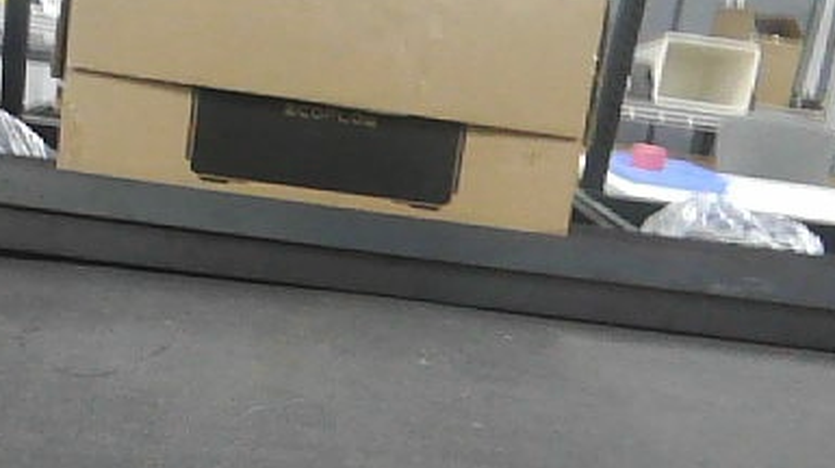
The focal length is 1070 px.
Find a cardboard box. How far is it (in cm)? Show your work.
Location: (246, 66)
Endpoints: (68, 41), (586, 113)
Apparent size = √((586 − 68)² + (113 − 41)²) = 523 px
Real size ≈ 44.4 cm
Distance = focal length × real size ÷ apparent size = 1070 × 44.4 ÷ 523 = 90.8 cm
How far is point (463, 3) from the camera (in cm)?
89.7
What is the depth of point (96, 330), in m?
0.769
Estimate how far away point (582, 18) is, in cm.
90.6
